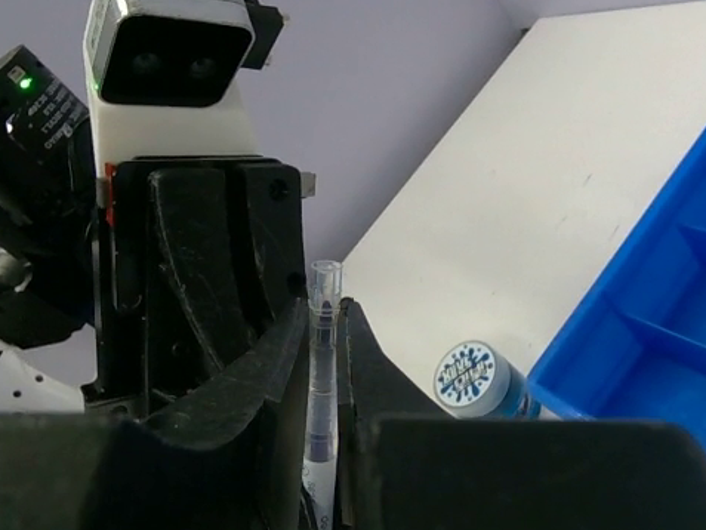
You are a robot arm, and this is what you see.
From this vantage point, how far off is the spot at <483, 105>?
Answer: 85.0 cm.
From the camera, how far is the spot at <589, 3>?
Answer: 78.9 cm.
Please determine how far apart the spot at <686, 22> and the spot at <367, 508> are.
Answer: 78.7 cm.
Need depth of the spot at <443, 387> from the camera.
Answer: 49.5 cm.
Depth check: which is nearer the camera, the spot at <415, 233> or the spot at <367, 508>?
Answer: The spot at <367, 508>.
